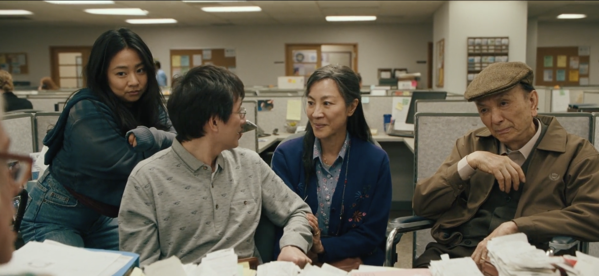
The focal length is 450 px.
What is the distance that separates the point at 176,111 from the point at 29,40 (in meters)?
11.7

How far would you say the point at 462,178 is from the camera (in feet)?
4.76

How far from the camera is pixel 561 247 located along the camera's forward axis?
4.18 feet

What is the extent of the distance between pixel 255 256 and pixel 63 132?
2.45 feet

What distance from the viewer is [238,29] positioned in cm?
1073

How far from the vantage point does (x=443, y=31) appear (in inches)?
316

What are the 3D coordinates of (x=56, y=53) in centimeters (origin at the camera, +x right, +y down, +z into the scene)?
(-598, -208, 1114)

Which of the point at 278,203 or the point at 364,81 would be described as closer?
the point at 278,203

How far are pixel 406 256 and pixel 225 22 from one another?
317 inches

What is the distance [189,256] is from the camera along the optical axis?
1.23 metres

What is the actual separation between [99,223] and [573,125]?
1.96 meters

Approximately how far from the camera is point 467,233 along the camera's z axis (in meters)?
1.51

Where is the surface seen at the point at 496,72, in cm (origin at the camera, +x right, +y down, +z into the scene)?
(62, -21, 142)

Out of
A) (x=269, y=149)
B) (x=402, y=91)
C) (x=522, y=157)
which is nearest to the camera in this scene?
(x=522, y=157)

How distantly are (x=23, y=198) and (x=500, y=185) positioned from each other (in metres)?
1.56

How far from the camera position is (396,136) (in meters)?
3.61

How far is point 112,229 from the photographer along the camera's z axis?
5.38 ft

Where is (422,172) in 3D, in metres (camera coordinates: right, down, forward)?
(0.59, 0.17, 2.17)

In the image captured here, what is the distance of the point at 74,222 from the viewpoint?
149cm

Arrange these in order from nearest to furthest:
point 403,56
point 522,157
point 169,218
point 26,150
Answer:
1. point 169,218
2. point 522,157
3. point 26,150
4. point 403,56

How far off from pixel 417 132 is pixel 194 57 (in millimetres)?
9570

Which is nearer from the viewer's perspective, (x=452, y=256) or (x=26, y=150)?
(x=452, y=256)
